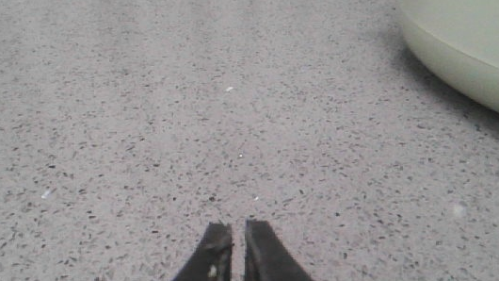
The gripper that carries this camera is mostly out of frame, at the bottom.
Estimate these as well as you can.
* **claw alignment to the green pot at [478, 23]:** right: 4.5in and up: 1.9in
* **depth of the green pot at [478, 23]:** 8.7in
